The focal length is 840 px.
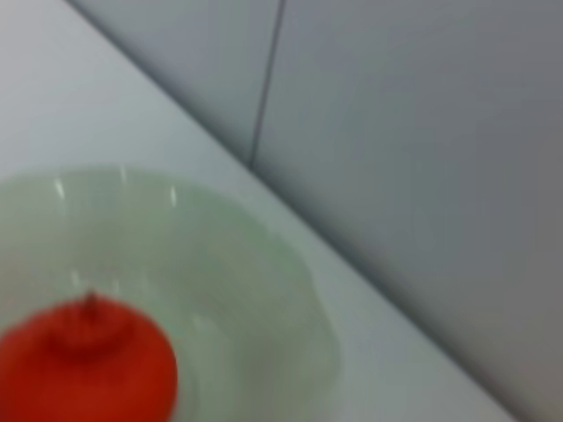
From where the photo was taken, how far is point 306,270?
45.4 centimetres

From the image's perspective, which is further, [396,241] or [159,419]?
[396,241]

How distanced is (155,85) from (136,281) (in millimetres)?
205

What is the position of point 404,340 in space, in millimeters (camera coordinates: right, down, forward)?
(73, 77, 499)

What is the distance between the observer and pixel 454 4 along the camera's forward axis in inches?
16.75

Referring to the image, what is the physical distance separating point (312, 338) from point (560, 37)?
18.8cm

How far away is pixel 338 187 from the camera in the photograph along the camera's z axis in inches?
21.36

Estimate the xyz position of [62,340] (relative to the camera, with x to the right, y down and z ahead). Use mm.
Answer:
(-96, 57, 375)

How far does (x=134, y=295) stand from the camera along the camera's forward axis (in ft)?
1.581

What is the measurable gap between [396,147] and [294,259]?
9.2 cm

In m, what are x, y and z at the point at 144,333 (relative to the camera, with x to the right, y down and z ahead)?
(-0.064, 0.057, 0.396)

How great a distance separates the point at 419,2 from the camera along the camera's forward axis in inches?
17.40

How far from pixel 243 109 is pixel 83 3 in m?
0.192

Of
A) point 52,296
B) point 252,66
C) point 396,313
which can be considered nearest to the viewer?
point 52,296

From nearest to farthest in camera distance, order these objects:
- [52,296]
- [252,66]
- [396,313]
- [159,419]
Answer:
[159,419]
[52,296]
[396,313]
[252,66]

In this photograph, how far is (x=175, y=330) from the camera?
0.470 meters

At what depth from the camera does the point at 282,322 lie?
0.447 meters

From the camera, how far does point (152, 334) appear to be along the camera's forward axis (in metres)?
0.400

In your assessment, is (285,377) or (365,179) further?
(365,179)

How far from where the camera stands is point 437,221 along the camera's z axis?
0.485m

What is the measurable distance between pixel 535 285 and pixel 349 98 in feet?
0.509

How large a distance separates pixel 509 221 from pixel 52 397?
24.5cm

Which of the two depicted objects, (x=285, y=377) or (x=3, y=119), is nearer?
(x=285, y=377)
